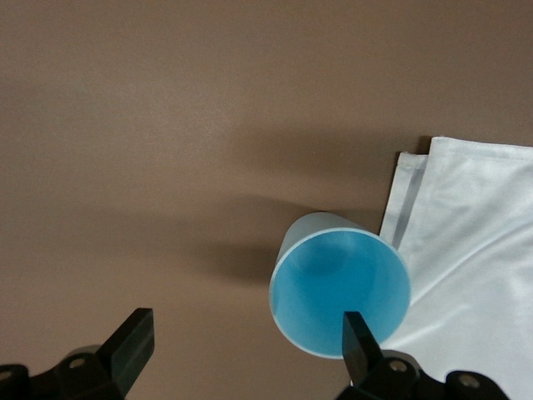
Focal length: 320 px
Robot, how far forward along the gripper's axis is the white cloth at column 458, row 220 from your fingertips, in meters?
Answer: 0.085m
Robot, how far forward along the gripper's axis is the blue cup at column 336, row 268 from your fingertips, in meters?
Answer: 0.094m
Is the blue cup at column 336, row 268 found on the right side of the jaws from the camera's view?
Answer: yes
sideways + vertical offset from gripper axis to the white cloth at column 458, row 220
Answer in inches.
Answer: right by 6.1in and up by 1.7in
